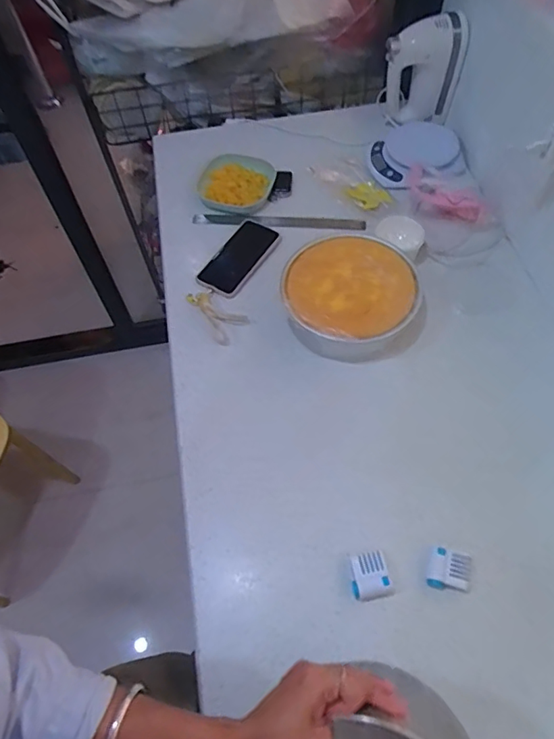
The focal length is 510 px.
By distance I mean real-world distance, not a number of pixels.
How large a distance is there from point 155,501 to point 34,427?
1.579 feet

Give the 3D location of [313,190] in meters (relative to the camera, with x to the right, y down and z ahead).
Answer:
(0.070, -0.342, 0.965)

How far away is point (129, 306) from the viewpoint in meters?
1.821

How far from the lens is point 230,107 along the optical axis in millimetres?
1153

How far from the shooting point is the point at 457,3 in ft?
2.908

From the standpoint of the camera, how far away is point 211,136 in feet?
3.566

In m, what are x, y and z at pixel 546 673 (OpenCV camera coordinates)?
(0.301, 0.339, 0.564)

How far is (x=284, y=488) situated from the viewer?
28.75 inches

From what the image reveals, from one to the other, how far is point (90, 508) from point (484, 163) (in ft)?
4.675

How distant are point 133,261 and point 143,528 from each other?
89.3cm

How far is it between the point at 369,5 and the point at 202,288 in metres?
0.673

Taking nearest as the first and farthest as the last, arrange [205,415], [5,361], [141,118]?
[205,415]
[141,118]
[5,361]

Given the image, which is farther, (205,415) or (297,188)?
(297,188)

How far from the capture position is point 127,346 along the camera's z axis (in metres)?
1.951

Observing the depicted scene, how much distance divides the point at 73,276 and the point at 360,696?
2043 millimetres

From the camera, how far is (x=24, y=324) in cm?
214.9

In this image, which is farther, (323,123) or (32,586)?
(32,586)

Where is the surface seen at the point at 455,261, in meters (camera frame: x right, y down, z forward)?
(0.305, -0.184, 0.866)

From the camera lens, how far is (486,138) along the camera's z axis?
0.889 meters

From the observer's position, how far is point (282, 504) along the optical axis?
0.711m

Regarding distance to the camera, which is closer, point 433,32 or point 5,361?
point 433,32

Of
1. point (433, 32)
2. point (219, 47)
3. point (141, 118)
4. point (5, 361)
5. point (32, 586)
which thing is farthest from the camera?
point (5, 361)

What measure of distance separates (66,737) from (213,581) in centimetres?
28.7
